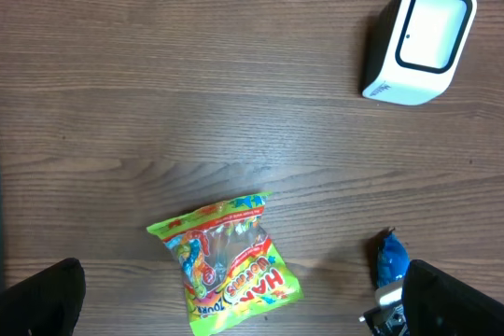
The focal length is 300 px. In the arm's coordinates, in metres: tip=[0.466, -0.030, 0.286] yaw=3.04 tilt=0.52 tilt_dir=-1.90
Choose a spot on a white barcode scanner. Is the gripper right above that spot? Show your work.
White barcode scanner: at (423, 26)
Going straight down, the gripper lands at: (210, 209)
Offset right in the image ≈ 0.235 m
Offset up in the image ≈ 0.207 m
Image right, in the arm's axes = (cos(yaw), sin(yaw)) = (cos(3.04), sin(3.04)) = (-0.995, 0.101)
Image up, in the arm's axes = (-sin(yaw), cos(yaw)) = (-0.101, -0.995)
Move = offset right × image right + offset up × image up = 0.235 × (-0.995, 0.101) + 0.207 × (-0.101, -0.995) = (-0.255, -0.182) m
Goal = tip + move = (0.466, -0.030) + (-0.255, -0.182) = (0.211, -0.212) m
Distance to move = √((-0.255)² + (-0.182)²) = 0.313 m
Lined up (within 0.02 m)? 0.313 ≥ 0.02, so no
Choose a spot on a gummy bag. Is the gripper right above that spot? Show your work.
Gummy bag: at (241, 284)
Going straight down, the gripper lands at: (210, 209)
Offset right in the image ≈ 0.038 m
Offset up in the image ≈ -0.089 m
Image right, in the arm's axes = (cos(yaw), sin(yaw)) = (cos(3.04), sin(3.04)) = (-0.995, 0.101)
Image up, in the arm's axes = (-sin(yaw), cos(yaw)) = (-0.101, -0.995)
Move = offset right × image right + offset up × image up = 0.038 × (-0.995, 0.101) + (-0.089) × (-0.101, -0.995) = (-0.029, 0.092) m
Goal = tip + move = (0.466, -0.030) + (-0.029, 0.092) = (0.437, 0.062) m
Distance to move = √((-0.029)² + 0.092²) = 0.096 m
Lined up (within 0.02 m)? 0.096 ≥ 0.02, so no
